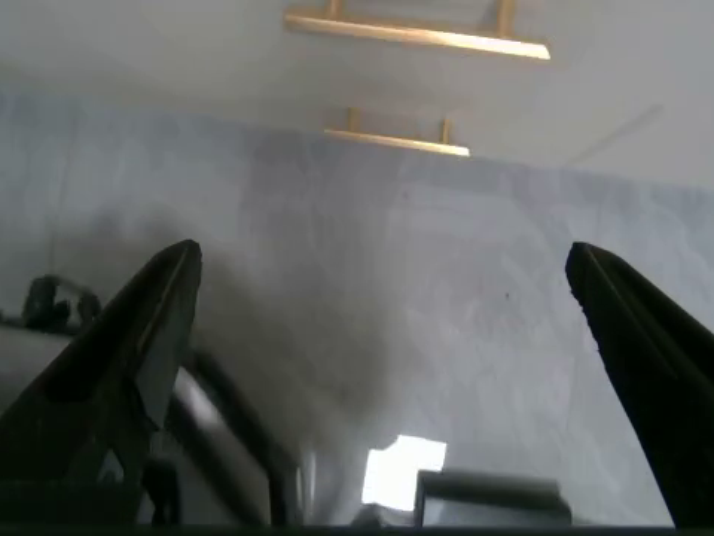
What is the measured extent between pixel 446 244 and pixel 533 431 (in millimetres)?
289

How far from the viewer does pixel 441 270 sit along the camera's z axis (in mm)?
702

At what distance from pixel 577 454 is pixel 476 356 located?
19.5cm

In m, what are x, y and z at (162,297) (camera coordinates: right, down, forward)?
(-0.042, 0.006, 0.105)

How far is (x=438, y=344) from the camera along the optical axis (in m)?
0.700

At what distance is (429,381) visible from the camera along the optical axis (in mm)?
694

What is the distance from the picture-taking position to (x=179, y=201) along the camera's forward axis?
694 mm

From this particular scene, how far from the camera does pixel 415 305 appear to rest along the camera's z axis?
70.2 centimetres

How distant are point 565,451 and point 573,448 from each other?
0.44 inches

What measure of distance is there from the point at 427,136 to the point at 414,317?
0.900ft

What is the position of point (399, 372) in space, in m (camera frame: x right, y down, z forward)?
(0.060, 0.150, 0.696)

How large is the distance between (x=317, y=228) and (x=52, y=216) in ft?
1.259

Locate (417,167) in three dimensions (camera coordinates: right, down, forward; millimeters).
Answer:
(87, -145, 704)

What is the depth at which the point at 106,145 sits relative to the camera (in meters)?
0.697

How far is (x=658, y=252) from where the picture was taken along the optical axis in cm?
70.2

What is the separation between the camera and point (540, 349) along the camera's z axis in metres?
0.700

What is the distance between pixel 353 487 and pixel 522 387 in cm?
28.1

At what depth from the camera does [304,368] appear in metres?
0.702
